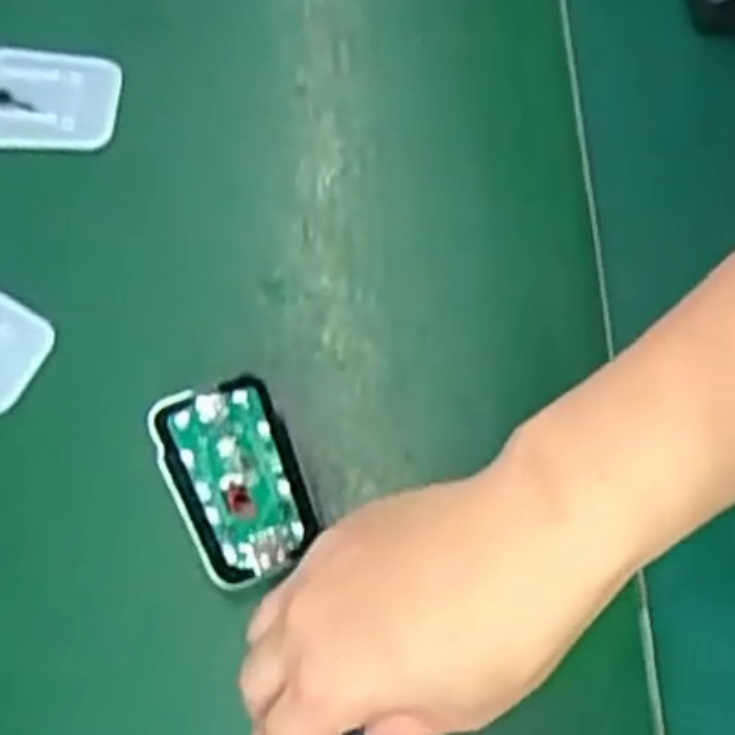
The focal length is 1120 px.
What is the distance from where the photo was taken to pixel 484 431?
1.397 ft

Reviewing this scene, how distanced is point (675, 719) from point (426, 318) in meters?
0.176

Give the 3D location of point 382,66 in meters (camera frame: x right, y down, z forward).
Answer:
(0.007, -0.126, 0.478)

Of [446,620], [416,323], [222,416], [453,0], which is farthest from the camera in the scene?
[453,0]

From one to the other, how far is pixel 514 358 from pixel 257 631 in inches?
6.17

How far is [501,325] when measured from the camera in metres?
0.449

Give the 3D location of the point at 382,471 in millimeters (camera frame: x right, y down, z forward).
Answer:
(6, 39, 420)

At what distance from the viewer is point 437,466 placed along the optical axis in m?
0.421

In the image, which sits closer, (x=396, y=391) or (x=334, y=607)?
(x=334, y=607)

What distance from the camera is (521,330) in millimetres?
449

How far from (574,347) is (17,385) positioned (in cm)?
21.8

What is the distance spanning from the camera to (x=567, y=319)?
1.494ft

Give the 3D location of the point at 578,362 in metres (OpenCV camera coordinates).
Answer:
(0.085, -0.002, 0.449)

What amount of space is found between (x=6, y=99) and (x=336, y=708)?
0.299 metres

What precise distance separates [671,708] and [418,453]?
0.424ft

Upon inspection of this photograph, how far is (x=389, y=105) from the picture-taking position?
0.475 metres

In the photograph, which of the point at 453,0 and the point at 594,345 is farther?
the point at 453,0

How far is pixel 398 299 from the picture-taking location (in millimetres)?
442

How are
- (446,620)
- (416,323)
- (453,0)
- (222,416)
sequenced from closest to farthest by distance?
(446,620) → (222,416) → (416,323) → (453,0)

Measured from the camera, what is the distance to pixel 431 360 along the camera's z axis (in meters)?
0.434

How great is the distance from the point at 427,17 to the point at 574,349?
0.162m

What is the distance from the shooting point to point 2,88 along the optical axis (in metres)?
0.476
